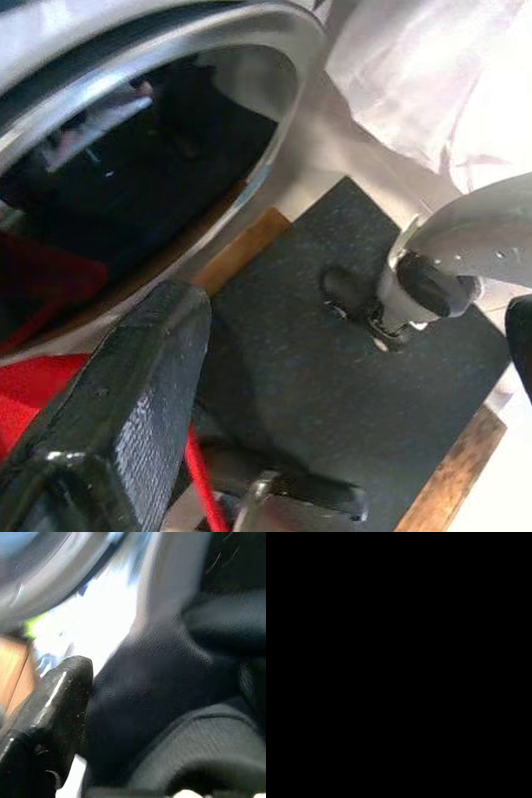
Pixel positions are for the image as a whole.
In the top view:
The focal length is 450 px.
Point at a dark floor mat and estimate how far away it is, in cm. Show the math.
Location: (325, 444)
Edges: (242, 272), (462, 430)
Size in the image = √((462 − 242)² + (430 − 272)²) = 271 px
Real size ≈ 47.3 cm
Depth = focal length × real size / size in the image = 450 × 47.3 / 271 = 78.5 cm
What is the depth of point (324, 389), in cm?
74.1
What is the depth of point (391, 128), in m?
0.510
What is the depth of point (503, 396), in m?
0.900
